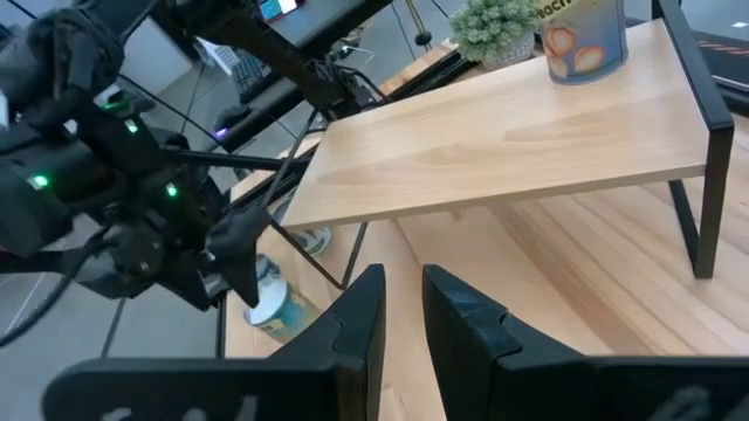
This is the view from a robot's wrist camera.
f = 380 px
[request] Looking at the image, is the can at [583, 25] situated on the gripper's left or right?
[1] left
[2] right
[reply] [2] right
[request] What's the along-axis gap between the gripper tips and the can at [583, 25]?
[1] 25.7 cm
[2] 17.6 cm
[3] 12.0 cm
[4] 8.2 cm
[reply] [1] 25.7 cm
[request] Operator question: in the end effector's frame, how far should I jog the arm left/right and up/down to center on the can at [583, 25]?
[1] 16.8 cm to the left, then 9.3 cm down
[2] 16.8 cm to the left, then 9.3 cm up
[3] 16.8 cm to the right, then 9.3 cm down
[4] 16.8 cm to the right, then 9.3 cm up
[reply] [4] 16.8 cm to the right, then 9.3 cm up
